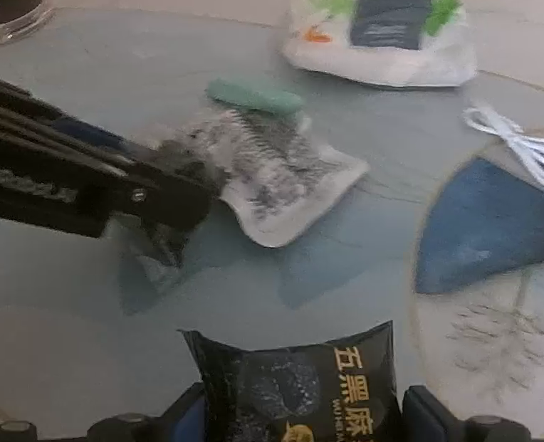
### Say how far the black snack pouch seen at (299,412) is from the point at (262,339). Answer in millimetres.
75

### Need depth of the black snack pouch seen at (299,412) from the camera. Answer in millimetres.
125

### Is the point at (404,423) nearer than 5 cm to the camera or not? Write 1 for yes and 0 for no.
0

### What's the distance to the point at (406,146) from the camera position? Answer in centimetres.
26.3

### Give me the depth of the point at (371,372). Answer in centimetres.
13.3

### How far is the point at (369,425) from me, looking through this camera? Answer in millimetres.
123

